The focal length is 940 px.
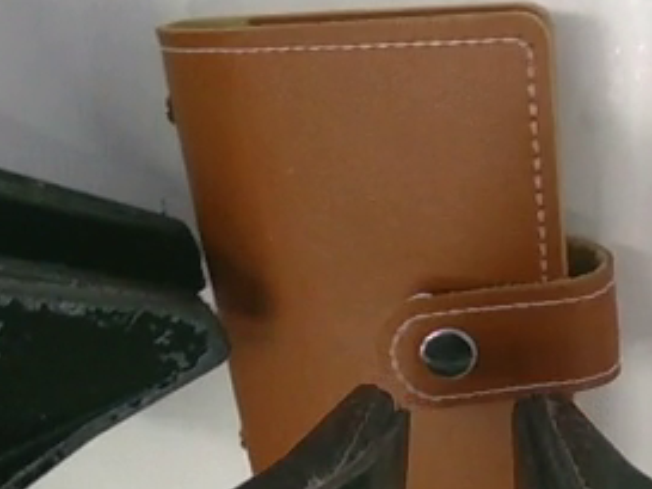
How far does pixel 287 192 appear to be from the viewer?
0.176 meters

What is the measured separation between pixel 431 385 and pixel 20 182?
3.33 inches

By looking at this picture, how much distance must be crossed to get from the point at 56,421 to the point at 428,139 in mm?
81

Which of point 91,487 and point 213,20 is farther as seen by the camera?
point 91,487

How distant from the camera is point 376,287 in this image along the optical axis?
176 millimetres

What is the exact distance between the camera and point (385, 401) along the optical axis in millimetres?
130

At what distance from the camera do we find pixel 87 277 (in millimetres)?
166

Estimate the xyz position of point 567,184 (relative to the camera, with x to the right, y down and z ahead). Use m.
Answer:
(0.045, -0.011, 0.169)

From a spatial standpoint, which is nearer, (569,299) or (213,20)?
(569,299)

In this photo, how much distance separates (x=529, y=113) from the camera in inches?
6.01

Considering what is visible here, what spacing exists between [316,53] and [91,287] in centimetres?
5.5

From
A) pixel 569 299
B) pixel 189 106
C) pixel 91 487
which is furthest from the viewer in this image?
pixel 91 487

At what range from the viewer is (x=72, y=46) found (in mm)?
207

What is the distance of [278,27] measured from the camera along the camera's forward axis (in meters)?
0.166

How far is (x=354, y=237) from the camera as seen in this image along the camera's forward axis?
0.571 feet

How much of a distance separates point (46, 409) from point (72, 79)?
0.077m

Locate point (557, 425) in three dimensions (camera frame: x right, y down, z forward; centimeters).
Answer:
(2.9, 2.3, 11.4)

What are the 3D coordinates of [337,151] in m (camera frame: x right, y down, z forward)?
(0.003, -0.016, 0.169)

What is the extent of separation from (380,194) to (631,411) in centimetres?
6.8

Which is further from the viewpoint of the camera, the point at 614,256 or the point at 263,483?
the point at 614,256

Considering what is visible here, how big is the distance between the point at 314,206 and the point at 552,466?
0.085 meters

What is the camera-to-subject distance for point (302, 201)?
0.577 ft

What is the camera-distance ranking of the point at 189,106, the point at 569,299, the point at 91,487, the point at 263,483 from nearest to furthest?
1. the point at 263,483
2. the point at 569,299
3. the point at 189,106
4. the point at 91,487
